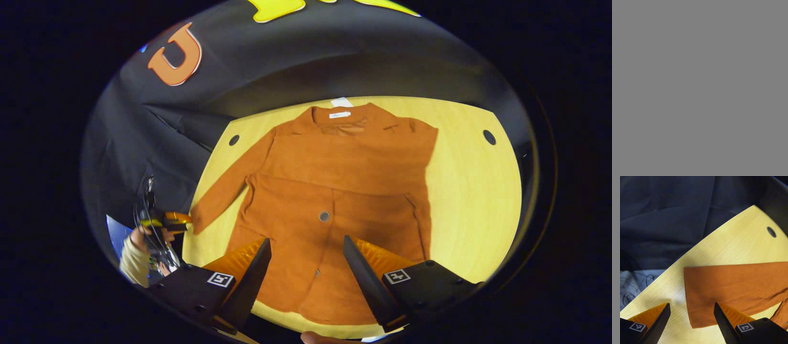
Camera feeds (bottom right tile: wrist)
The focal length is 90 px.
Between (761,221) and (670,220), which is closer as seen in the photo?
(761,221)

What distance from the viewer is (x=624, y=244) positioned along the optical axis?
554 mm

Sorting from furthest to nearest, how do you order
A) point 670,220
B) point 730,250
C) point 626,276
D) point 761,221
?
point 626,276 → point 670,220 → point 761,221 → point 730,250

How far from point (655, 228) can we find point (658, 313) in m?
0.588

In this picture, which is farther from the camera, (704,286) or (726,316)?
(704,286)

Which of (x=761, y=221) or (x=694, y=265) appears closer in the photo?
(x=694, y=265)

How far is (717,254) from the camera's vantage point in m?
0.203

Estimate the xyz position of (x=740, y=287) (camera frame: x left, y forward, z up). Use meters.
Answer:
(-0.082, 0.186, -0.068)

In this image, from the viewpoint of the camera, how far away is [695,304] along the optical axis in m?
0.155

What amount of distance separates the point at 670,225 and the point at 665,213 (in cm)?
11.6

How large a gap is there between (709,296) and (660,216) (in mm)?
527

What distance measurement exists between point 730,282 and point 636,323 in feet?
0.601

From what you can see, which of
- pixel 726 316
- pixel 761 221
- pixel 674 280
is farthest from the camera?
pixel 761 221

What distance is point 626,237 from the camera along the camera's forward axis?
1.614ft

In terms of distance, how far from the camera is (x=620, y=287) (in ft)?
2.118

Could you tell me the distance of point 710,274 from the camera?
181mm

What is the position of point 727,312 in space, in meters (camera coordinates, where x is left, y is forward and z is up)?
(-0.034, 0.104, -0.080)

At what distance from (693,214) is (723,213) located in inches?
7.43

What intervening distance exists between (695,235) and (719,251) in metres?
0.532

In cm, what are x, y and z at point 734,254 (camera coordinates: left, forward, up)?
(-7.2, 21.3, 1.7)

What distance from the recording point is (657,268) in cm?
95.1

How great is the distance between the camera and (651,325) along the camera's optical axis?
0.206 ft

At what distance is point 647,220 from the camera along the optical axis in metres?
0.426
